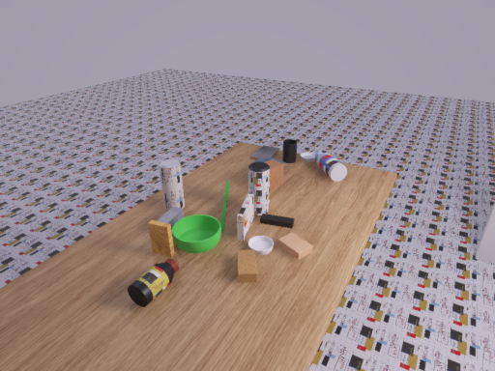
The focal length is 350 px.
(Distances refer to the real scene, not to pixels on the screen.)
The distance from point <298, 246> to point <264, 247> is 77 mm.
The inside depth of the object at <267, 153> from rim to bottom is 9 mm.
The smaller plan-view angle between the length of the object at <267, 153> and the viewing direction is 26°.
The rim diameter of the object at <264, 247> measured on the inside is 54 mm.
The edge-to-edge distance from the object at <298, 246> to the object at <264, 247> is 12 mm.
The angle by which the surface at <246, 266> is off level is 0°.
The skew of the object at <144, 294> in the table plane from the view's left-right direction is 60°.
